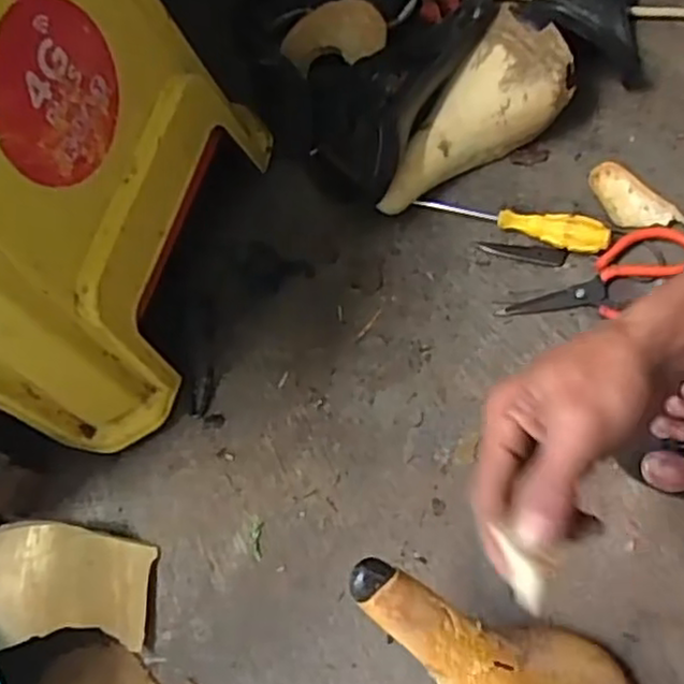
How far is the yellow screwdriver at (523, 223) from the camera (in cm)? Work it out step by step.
Edges: (415, 206), (614, 239)
True span across the view ≈ 19.6 cm
Span in the image = √((614 - 415)² + (239 - 206)²) = 202 px
Focal length ≈ 740 px
Distance = focal length · true span / span in the image = 740 · 19.6 / 202 = 71.8 cm
